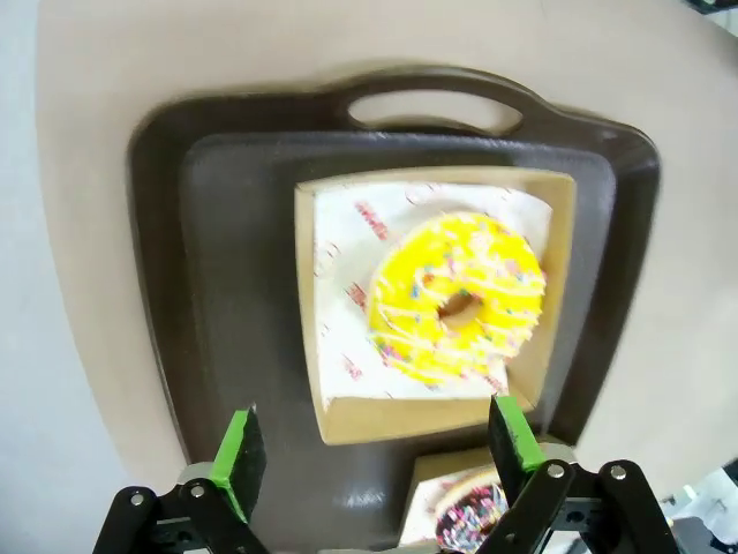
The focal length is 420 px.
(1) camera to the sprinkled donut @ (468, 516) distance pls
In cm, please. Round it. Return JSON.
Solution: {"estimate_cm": 28}
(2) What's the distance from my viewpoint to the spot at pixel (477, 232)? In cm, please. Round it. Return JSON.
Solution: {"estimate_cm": 20}
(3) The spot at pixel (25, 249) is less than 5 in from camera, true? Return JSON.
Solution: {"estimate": false}
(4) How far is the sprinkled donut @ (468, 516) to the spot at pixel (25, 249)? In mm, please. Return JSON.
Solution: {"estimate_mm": 360}
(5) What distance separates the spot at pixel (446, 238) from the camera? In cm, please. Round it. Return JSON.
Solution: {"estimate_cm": 20}
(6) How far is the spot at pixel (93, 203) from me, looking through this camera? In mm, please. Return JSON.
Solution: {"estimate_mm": 191}
